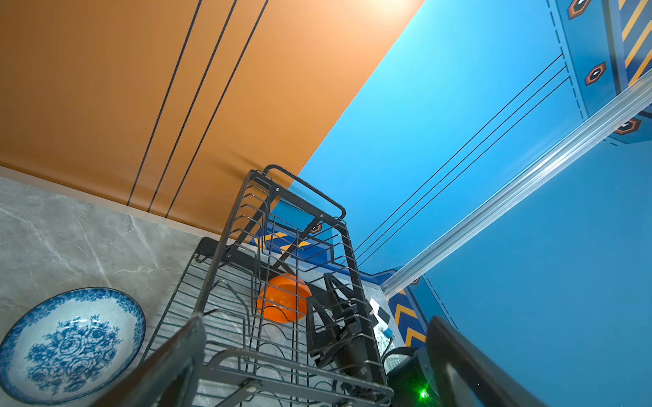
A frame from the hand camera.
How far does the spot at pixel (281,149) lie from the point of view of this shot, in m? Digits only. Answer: 0.481
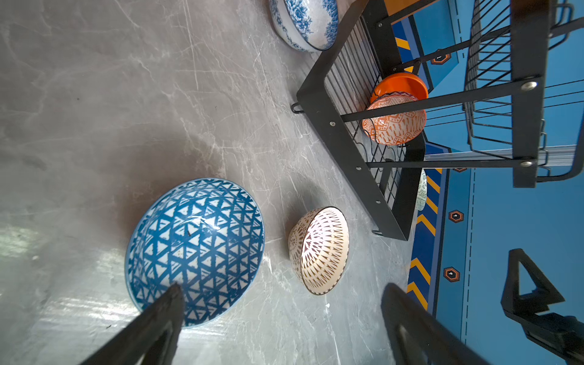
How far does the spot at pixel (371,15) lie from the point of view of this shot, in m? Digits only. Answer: 0.410
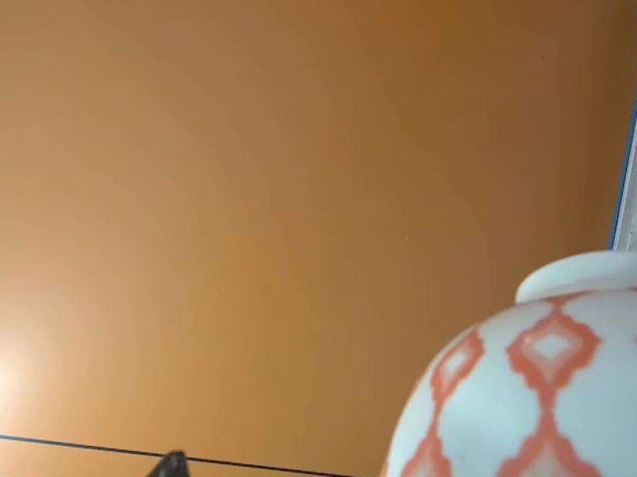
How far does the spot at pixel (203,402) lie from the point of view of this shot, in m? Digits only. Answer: 0.518
